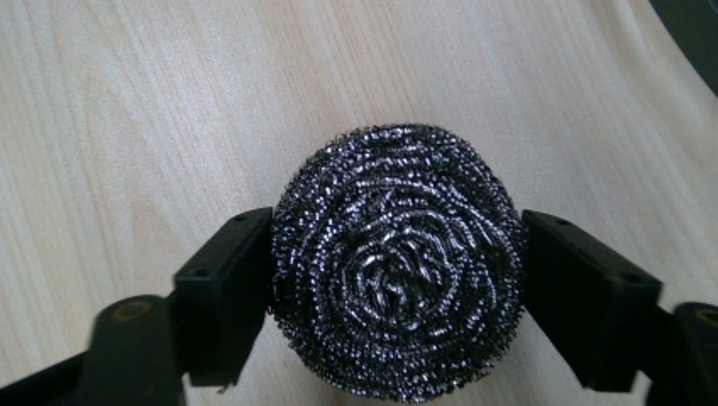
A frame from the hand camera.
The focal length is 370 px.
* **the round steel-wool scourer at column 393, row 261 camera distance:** 7.2 cm
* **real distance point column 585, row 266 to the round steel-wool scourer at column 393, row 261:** 3.6 cm
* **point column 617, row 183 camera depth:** 10.7 cm
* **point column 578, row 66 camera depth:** 10.8 cm
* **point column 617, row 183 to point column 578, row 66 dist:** 3.6 cm
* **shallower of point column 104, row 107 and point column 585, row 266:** Point column 585, row 266
